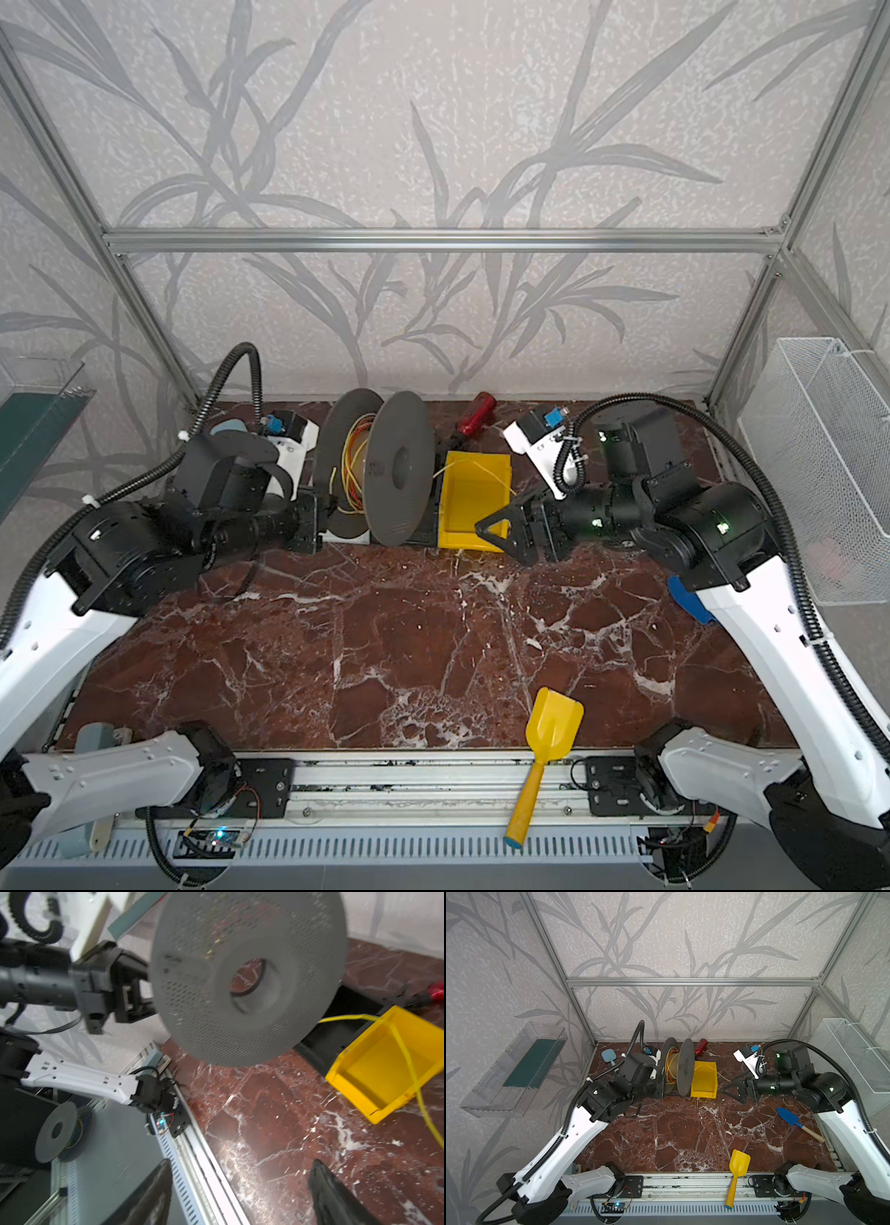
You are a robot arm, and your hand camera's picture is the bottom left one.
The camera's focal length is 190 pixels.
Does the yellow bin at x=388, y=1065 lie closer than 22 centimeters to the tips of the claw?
nope
